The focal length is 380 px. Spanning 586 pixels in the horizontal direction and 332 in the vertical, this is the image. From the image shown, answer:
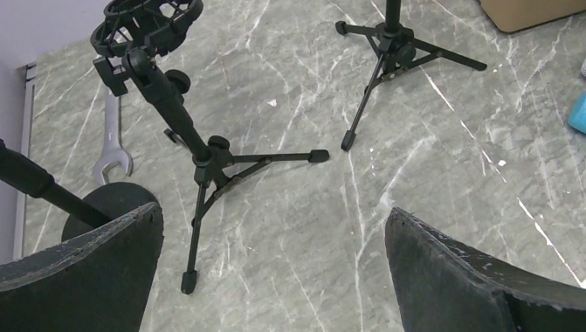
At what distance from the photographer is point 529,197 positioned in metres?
0.35

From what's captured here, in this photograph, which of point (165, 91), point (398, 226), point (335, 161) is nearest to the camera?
point (398, 226)

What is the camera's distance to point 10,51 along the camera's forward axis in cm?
58.6

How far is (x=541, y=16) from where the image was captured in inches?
16.86

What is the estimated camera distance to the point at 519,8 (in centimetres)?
41.2

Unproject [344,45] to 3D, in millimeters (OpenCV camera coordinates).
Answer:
(67, -156, 490)

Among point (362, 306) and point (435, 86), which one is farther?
point (435, 86)

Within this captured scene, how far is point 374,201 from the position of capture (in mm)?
377

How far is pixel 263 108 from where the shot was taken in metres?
0.46

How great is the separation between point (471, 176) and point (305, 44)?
0.27 metres

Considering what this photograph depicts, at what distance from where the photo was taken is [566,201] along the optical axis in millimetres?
345

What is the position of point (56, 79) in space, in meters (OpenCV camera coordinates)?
(-0.356, -0.129, 0.559)

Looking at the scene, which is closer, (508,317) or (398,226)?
(508,317)

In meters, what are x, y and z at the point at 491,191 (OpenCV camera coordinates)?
(0.190, 0.025, 0.361)

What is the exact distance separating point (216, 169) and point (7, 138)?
1.237 feet

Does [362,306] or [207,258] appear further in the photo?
[207,258]

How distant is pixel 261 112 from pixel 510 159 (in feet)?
0.90

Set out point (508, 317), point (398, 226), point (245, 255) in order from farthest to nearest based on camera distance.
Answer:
point (245, 255), point (398, 226), point (508, 317)

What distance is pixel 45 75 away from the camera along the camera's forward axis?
568 millimetres

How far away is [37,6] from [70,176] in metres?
0.28

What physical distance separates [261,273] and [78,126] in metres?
0.34

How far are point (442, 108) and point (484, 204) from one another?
118 mm

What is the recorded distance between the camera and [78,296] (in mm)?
88
